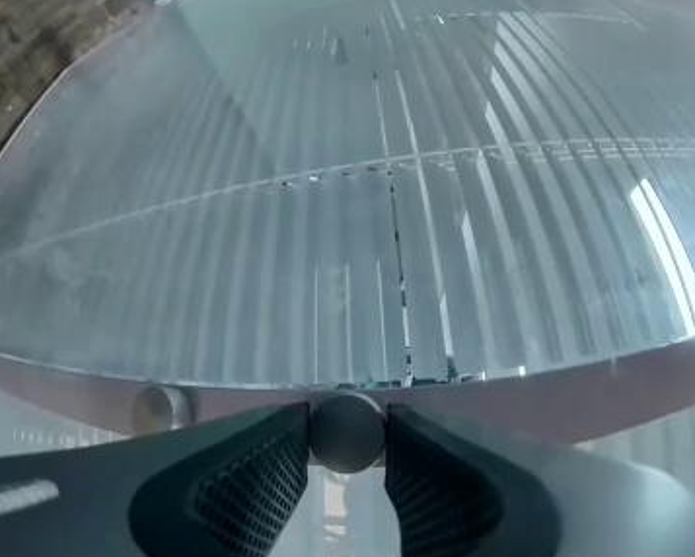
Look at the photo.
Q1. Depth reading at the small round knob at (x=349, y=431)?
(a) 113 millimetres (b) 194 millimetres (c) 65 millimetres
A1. (a) 113 millimetres

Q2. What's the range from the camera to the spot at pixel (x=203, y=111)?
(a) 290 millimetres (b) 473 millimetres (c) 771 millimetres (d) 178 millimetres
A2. (a) 290 millimetres

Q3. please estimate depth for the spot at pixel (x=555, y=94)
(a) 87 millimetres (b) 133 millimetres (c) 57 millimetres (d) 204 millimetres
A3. (d) 204 millimetres

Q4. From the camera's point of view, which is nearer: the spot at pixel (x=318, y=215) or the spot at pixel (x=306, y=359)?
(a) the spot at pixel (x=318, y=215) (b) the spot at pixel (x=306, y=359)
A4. (b) the spot at pixel (x=306, y=359)

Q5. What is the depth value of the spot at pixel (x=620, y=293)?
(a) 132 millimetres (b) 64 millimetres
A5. (a) 132 millimetres

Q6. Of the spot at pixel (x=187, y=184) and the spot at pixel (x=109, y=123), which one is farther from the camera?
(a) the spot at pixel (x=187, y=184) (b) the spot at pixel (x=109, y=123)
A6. (b) the spot at pixel (x=109, y=123)

